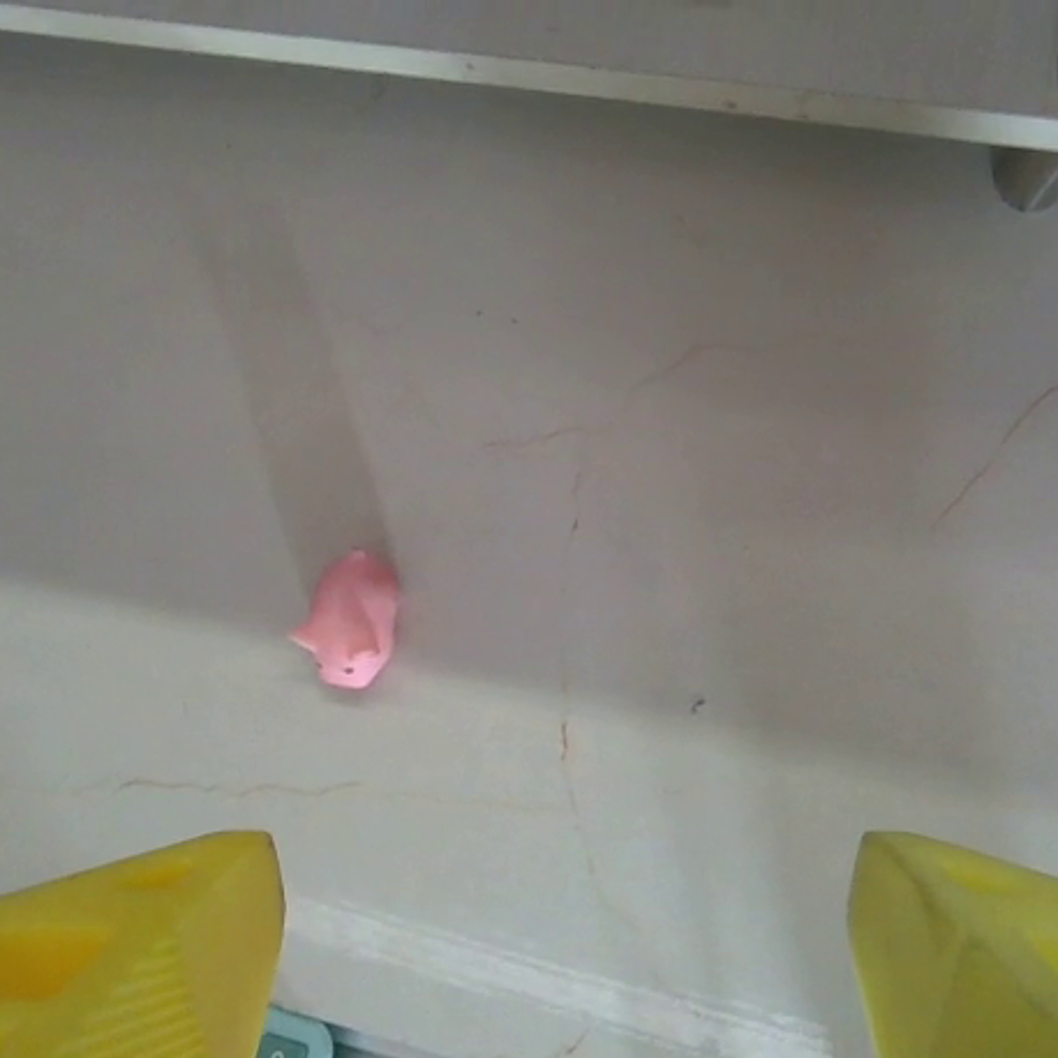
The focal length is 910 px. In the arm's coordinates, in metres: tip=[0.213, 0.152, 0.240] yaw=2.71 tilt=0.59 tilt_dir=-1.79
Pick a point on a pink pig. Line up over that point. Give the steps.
Pink pig: pixel (345, 634)
Going straight down, the gripper lands at: (658, 722)
Gap right in the picture: about -0.105 m
Gap up in the picture: about 0.030 m
Picture right, in the arm's axes = (cos(yaw), sin(yaw)) = (cos(2.71), sin(2.71)) = (-0.908, 0.418)
Picture up, in the arm's axes = (-sin(yaw), cos(yaw)) = (-0.418, -0.908)
Move = gap right * picture right + gap up * picture up = -0.105 * (-0.908, 0.418) + 0.030 * (-0.418, -0.908) = (0.083, -0.071) m
Goal = tip + move = (0.213, 0.152) + (0.083, -0.071) = (0.296, 0.081) m
Length of the move = sqrt(0.083^2 + (-0.071)^2) = 0.109 m
Lined up before the move (within 0.02 m)? 0.109 >= 0.02, so no
